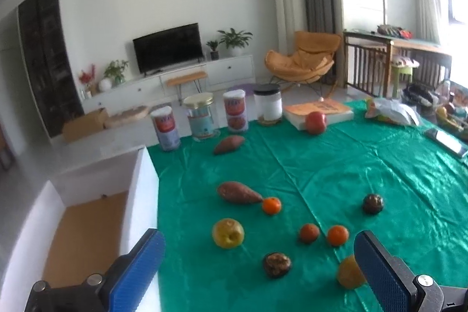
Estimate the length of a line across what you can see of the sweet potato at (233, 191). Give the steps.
True span ≈ 8.4 cm
Edge pixels: (218, 185), (258, 202)
Span in the image = √((258 - 218)² + (202 - 185)²) = 43 px
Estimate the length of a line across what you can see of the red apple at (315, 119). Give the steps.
True span ≈ 6.5 cm
Edge pixels: (315, 111), (315, 134)
Span in the image = 134 - 111 = 23 px
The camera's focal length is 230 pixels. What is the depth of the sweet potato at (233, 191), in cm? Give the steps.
Distance from the camera = focal length · true span / span in the image = 230 · 8.4 / 43 = 44.9 cm
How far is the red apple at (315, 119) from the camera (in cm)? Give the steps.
Distance from the camera = focal length · true span / span in the image = 230 · 6.5 / 23 = 65.0 cm
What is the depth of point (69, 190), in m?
0.426
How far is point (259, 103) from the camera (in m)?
0.685
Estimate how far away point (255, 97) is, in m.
0.681
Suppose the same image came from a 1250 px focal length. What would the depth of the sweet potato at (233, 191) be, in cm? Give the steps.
Distance from the camera = focal length · true span / span in the image = 1250 · 8.4 / 43 = 244.2 cm
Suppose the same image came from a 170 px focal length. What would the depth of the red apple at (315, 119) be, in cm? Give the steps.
Distance from the camera = focal length · true span / span in the image = 170 · 6.5 / 23 = 48.0 cm
